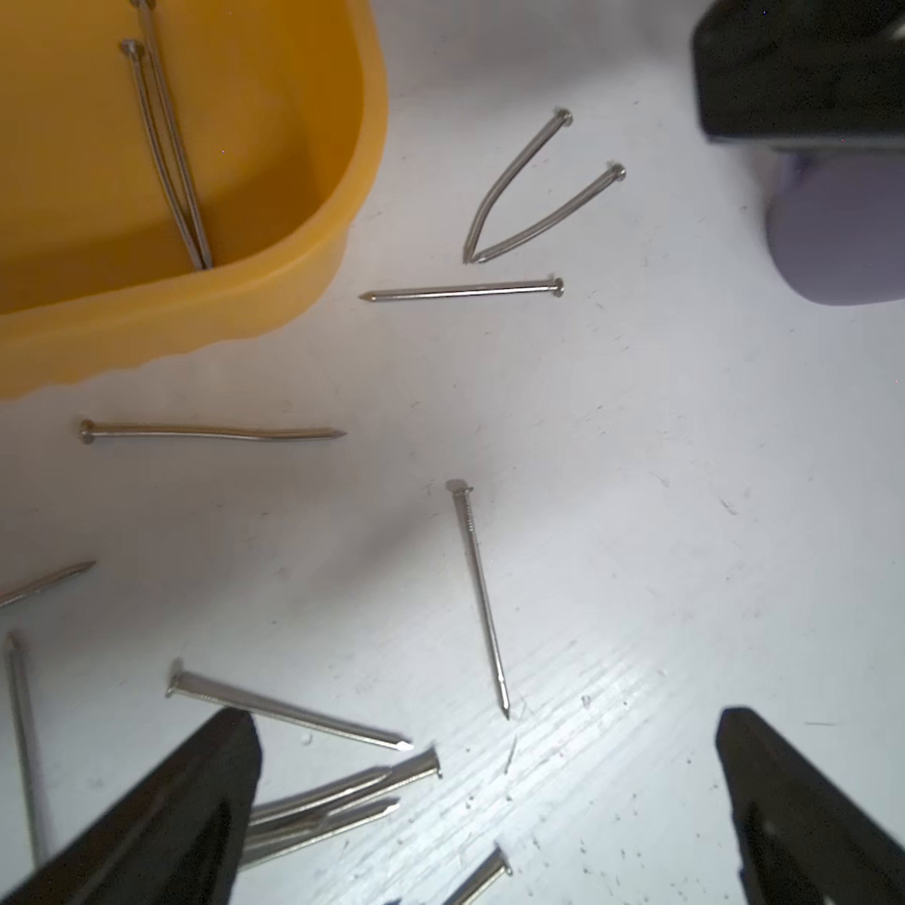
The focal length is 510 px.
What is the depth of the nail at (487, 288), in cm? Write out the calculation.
True size ≈ 7.4 cm
Edge pixels: (366, 292), (563, 286)
Size in the image = √((563 − 366)² + (292 − 286)²) = 197 px
Depth = focal length × true size ÷ size in the image = 510 × 7.4 ÷ 197 = 19.2 cm
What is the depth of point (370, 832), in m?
0.160
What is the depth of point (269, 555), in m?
0.162
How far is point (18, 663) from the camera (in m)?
0.142
